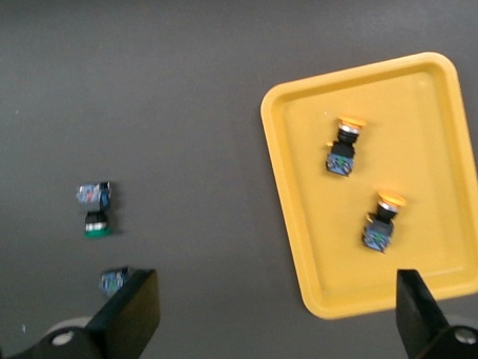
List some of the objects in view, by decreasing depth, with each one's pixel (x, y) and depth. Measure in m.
- small toy figure: [95, 198], 0.581 m
- small toy figure: [377, 234], 0.551 m
- small toy figure: [340, 158], 0.545 m

